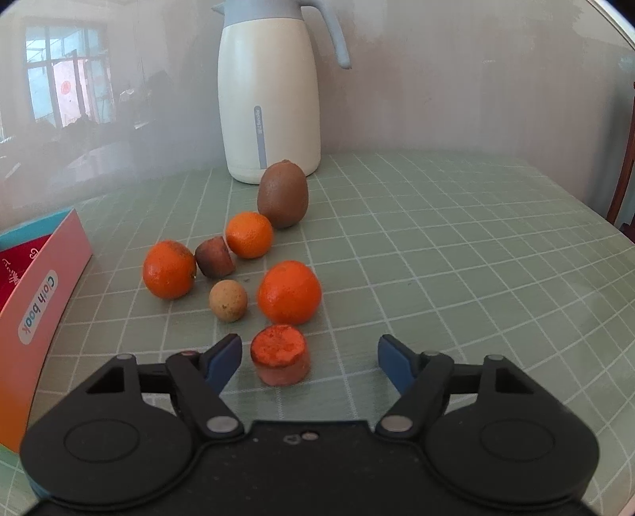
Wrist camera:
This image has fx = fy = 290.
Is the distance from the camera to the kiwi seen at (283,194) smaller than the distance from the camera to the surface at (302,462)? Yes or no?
no

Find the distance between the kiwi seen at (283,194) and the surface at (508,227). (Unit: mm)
239

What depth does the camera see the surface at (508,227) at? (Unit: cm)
26.6

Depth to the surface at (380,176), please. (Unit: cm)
36.0

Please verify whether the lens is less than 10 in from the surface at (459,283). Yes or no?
yes

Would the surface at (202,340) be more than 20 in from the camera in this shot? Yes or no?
no

